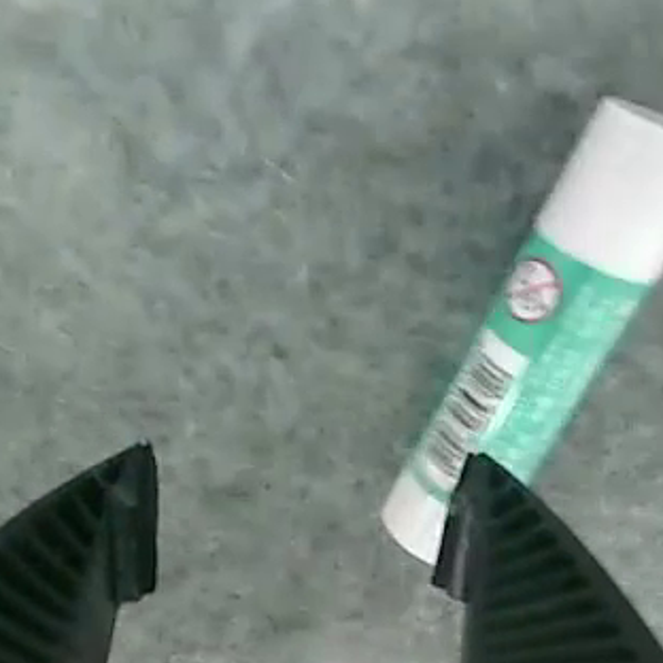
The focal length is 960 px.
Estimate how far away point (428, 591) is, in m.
0.196
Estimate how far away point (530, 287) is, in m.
0.154
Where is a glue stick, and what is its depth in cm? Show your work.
Position in the image: (559, 330)
Opposite edges: (491, 308), (600, 366)
Apparent span = √((600 − 491)² + (366 − 308)²) = 123 px
True span ≈ 1.9 cm
Depth = focal length × true span / apparent span = 960 × 1.9 / 123 = 14.8 cm
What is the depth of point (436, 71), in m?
0.150
